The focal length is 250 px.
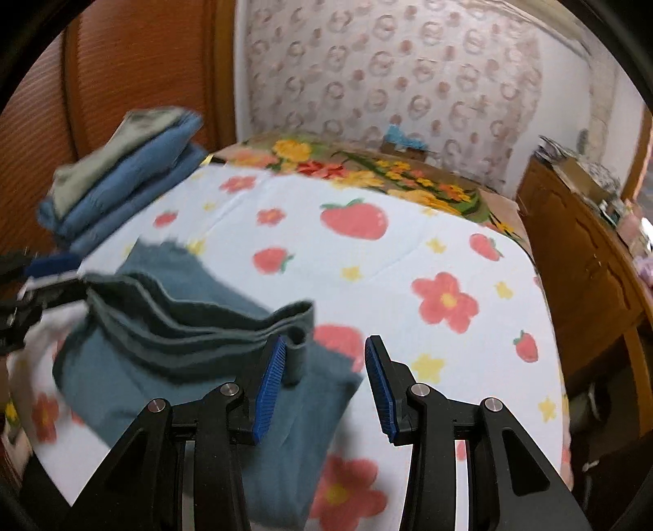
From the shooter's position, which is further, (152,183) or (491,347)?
(152,183)

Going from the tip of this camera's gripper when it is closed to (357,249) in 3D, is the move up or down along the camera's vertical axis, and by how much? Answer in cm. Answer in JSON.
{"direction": "up", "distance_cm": 7.0}

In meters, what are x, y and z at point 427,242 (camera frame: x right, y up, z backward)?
(0.114, 0.046, -0.269)

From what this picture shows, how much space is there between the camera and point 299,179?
1.132 feet

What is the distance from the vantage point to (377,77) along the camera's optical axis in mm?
1358

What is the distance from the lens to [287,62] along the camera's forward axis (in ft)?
4.610

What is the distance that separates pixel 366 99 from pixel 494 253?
5.805 feet

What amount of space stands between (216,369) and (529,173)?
7.178 feet

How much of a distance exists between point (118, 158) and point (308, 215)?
0.269 metres

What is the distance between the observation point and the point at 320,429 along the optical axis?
135 millimetres

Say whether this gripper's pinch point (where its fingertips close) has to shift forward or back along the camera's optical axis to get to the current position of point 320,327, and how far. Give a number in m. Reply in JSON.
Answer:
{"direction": "forward", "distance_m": 0.061}

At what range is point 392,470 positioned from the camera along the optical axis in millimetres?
123

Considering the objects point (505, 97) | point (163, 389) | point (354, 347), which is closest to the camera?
point (163, 389)

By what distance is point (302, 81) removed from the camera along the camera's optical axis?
150.7 centimetres

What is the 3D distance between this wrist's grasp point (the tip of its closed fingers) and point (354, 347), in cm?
5.6

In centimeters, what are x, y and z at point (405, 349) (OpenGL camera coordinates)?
(6.0, -4.7, -18.1)

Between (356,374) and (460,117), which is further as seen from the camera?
(460,117)

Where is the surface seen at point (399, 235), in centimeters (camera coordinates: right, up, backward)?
(8.2, 5.2, -27.2)

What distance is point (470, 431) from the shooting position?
6.5cm

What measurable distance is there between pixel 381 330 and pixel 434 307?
5.5 cm

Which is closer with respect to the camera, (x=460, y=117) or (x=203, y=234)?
(x=203, y=234)

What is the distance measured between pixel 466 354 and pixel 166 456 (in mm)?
202

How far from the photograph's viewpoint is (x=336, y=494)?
0.367ft

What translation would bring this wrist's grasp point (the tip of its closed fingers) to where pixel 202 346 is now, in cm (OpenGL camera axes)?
(-7.3, -0.1, -1.3)

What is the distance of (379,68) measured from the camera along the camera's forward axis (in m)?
1.302

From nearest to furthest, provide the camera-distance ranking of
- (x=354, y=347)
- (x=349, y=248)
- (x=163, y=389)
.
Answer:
(x=163, y=389)
(x=354, y=347)
(x=349, y=248)

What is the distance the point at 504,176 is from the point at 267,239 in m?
2.017
